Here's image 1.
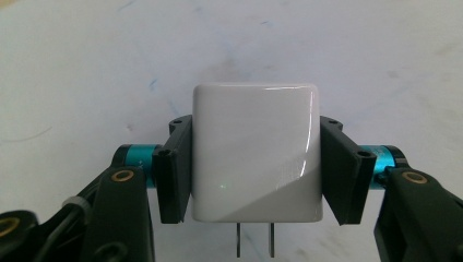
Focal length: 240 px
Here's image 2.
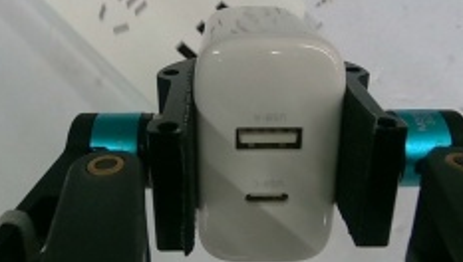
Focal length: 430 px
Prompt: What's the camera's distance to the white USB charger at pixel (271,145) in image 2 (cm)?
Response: Its depth is about 9.6 centimetres.

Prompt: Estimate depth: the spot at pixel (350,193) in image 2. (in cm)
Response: About 9.4 centimetres.

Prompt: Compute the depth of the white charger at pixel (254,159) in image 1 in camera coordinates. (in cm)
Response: 8.7 centimetres from the camera.

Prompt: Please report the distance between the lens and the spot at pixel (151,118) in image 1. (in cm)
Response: That's 16.4 centimetres.

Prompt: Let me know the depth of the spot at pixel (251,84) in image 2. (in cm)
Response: The camera is 9.1 centimetres from the spot at pixel (251,84) in image 2.

